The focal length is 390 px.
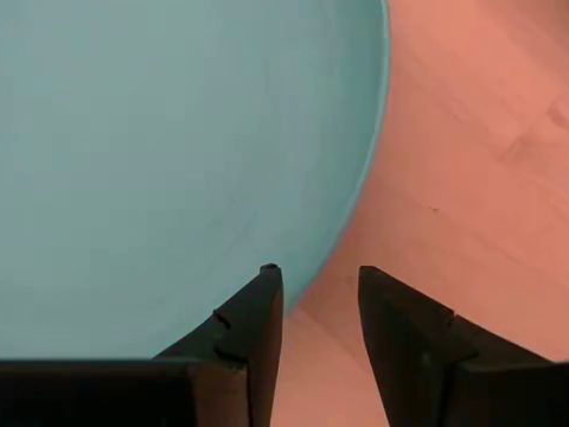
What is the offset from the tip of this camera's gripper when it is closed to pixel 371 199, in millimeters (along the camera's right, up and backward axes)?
(24, 24, -37)

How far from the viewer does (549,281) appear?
0.455ft

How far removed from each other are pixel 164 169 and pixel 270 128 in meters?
0.046

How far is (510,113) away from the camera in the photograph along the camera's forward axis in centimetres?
14.1

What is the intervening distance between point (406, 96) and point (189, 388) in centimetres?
13.8

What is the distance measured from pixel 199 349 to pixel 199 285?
0.091 m

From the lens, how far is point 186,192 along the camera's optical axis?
0.151m

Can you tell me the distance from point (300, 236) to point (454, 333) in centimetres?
8.2

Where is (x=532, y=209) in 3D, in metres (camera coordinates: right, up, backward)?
(0.091, 0.001, -0.140)

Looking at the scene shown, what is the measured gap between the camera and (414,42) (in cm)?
14.6

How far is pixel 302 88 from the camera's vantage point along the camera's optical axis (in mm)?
145

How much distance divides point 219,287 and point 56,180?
82 millimetres

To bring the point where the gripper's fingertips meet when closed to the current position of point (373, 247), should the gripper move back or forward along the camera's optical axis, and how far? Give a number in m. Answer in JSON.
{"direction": "forward", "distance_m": 0.037}

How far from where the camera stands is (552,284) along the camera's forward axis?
138 mm

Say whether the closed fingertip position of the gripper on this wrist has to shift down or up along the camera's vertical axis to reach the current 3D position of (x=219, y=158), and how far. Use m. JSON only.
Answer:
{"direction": "up", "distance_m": 0.041}

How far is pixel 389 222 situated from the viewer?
0.145 metres

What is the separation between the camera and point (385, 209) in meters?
0.146

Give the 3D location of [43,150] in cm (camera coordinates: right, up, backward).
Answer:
(-10.1, 2.7, -15.8)

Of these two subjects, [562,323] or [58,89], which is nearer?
[562,323]

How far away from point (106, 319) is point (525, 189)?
169 millimetres

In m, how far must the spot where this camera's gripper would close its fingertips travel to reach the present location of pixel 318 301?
0.042

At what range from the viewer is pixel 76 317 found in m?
0.152

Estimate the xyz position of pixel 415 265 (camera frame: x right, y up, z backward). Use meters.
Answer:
(0.049, -0.019, -0.144)

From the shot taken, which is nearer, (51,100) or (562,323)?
(562,323)
